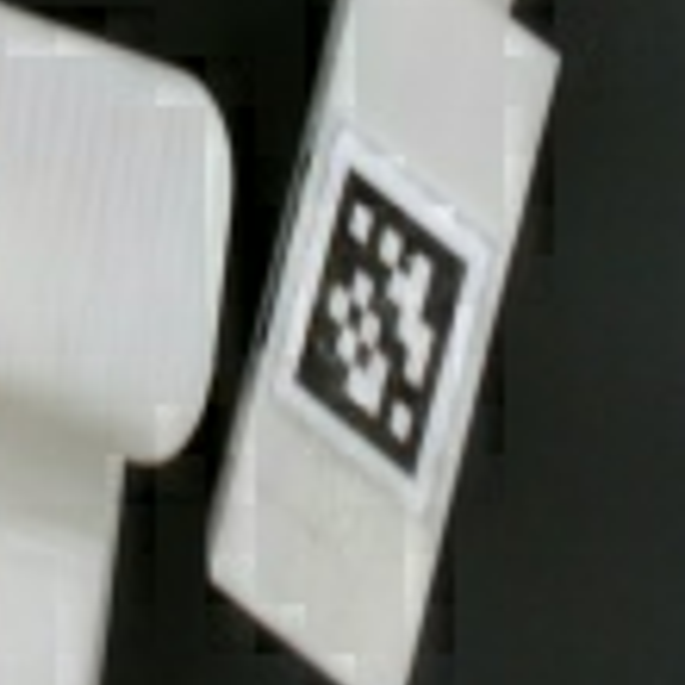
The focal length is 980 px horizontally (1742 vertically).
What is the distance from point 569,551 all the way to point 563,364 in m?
0.019

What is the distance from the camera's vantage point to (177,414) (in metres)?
0.154

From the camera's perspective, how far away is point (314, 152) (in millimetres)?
146

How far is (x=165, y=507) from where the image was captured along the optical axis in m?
0.173

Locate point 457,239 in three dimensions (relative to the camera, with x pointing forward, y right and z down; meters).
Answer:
(0.149, 0.017, -0.009)

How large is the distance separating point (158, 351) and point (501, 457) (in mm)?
64

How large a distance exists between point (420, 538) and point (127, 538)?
0.179ft

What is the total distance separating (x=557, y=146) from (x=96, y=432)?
0.086 metres

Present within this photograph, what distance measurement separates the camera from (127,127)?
0.151 meters

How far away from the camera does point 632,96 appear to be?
0.597 feet

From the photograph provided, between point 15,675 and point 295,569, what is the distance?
4.3 cm

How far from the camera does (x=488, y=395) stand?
180mm

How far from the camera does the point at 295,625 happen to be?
0.146 meters

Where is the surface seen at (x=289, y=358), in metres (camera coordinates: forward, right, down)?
(0.146, -0.008, 0.001)

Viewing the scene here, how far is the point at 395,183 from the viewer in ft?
0.483

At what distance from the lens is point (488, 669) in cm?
18.1

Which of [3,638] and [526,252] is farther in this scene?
[526,252]

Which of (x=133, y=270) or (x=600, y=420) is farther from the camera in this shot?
(x=600, y=420)

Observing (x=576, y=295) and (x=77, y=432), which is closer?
(x=77, y=432)

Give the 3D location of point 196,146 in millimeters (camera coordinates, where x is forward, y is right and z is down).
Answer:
(152, -23, -17)
